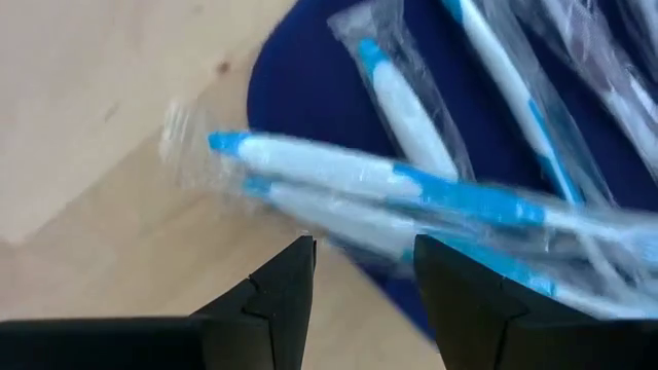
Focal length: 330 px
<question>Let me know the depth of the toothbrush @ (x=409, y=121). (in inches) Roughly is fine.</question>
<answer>Maybe 5in.</answer>
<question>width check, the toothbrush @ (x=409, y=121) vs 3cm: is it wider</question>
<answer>No</answer>
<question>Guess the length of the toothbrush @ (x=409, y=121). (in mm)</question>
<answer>My estimate is 55mm.</answer>
